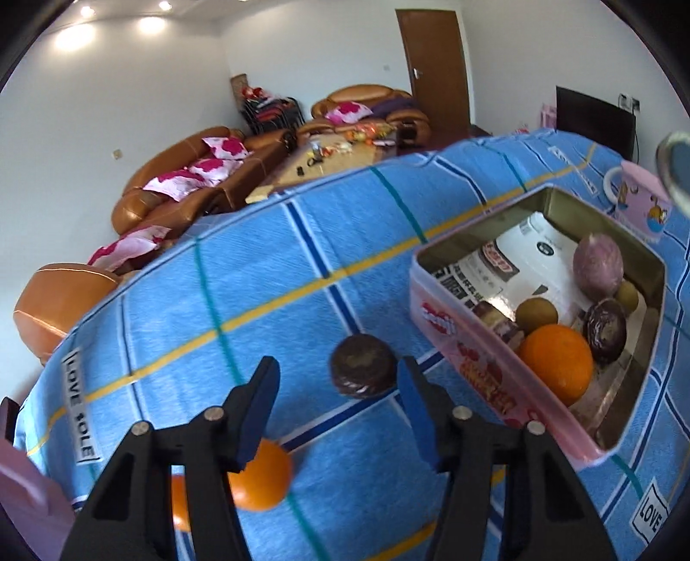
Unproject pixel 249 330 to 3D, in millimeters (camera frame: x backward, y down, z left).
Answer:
(-156, 22, 54)

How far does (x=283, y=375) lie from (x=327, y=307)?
0.051 m

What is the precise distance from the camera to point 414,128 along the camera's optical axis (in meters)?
2.429

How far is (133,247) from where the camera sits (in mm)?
906

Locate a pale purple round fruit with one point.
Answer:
(598, 266)

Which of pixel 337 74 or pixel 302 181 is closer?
pixel 302 181

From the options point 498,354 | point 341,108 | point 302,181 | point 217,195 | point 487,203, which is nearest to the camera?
point 498,354

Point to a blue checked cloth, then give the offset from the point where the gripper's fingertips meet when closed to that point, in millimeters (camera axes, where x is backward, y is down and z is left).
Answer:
(268,276), offset (-39, -47, 45)

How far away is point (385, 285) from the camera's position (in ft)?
0.574

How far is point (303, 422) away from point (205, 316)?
0.091 m

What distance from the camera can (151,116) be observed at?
5.593 ft

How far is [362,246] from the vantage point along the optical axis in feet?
0.598

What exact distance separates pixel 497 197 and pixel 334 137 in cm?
199.4

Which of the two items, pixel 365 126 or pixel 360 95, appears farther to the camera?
pixel 360 95

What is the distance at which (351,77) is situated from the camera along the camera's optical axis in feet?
9.241

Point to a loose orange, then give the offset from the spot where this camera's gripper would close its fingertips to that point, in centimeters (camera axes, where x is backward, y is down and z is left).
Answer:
[263,475], offset (3.5, 4.6, 3.3)

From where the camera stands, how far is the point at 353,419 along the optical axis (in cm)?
13.0

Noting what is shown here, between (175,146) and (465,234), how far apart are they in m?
2.830

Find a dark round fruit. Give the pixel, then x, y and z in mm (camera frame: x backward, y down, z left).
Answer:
(363, 366), at (-131, 36, -13)

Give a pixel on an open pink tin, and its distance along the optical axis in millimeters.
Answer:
[464, 341], 118 millimeters

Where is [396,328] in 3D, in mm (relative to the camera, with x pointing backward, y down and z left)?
(-164, 21, -38)

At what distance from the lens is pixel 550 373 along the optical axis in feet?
0.293
